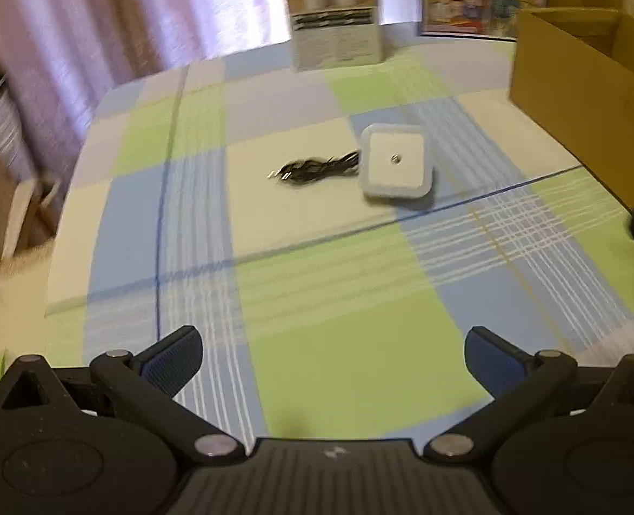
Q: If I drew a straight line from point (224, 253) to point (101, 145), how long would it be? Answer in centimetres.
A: ~29.7 centimetres
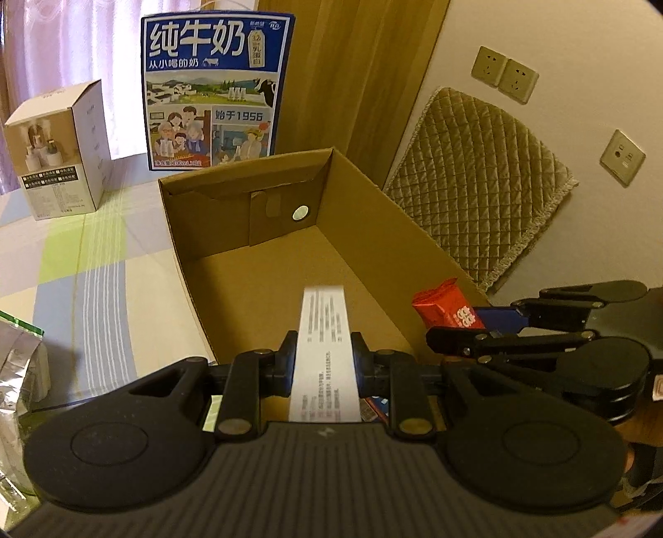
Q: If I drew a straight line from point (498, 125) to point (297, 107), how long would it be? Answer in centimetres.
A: ~45.5 centimetres
